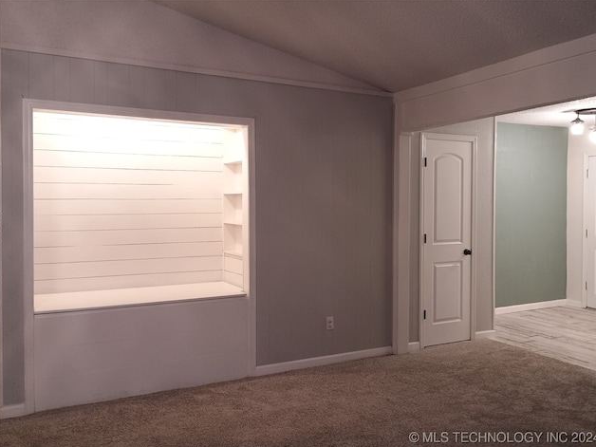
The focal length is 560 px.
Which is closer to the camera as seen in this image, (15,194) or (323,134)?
(15,194)

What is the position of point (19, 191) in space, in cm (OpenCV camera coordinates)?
(-178, -21, 360)

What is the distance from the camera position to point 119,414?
3.65 meters

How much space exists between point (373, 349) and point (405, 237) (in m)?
1.04

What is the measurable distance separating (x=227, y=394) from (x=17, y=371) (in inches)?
54.5

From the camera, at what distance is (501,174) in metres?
6.89

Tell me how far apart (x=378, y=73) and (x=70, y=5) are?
2317 mm

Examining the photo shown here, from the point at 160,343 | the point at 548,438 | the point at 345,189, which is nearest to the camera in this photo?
the point at 548,438

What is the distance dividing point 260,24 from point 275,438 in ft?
9.03

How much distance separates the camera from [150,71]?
3999 mm

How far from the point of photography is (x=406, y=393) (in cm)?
401

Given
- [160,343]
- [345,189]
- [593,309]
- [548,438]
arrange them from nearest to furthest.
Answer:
[548,438] < [160,343] < [345,189] < [593,309]

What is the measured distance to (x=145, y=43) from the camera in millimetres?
3965

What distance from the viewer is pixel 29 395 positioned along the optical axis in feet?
12.0

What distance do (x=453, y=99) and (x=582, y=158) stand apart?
12.2ft

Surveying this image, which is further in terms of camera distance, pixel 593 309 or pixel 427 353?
pixel 593 309

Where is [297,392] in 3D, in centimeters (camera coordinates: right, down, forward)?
(0, 122, 405)

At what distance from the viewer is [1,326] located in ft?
11.7

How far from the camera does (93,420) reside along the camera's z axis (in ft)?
11.6

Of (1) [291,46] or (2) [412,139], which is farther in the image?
(2) [412,139]

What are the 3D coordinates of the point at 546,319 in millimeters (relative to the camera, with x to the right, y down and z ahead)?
(2914, 1125, 6600)

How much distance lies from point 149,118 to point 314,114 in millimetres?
1368

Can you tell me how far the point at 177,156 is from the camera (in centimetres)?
484
